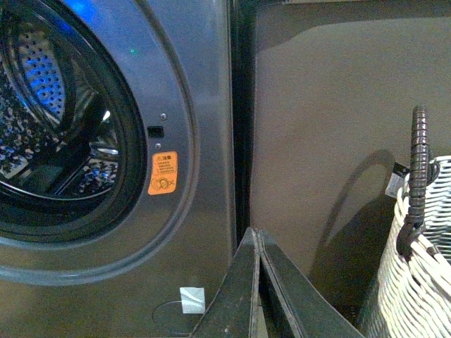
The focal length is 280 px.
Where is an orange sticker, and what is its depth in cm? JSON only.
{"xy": [163, 173], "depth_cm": 35.6}
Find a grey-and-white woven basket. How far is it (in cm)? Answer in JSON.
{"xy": [423, 282], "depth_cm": 21.5}
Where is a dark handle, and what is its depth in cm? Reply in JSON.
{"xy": [419, 176], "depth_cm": 22.2}
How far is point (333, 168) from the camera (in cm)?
37.0
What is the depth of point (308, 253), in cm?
45.3
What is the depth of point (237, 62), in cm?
32.4
